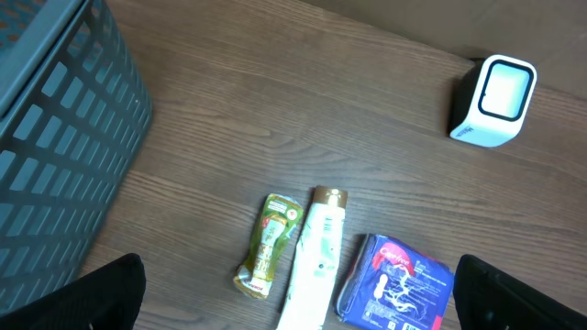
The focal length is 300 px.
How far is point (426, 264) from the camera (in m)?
0.400
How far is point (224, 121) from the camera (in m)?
0.468
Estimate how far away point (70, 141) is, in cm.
26.1
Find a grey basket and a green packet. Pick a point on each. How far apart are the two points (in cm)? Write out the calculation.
Grey basket: pixel (76, 108), depth ≈ 25.4 cm
Green packet: pixel (282, 214), depth ≈ 39.9 cm
Gap across the image ≈ 20.5 cm
Depth gap = 39.9 − 25.4 = 14.5 cm
Distance = √(gap across the image² + depth gap²) = √(20.5² + 14.5²) = 25.1 cm
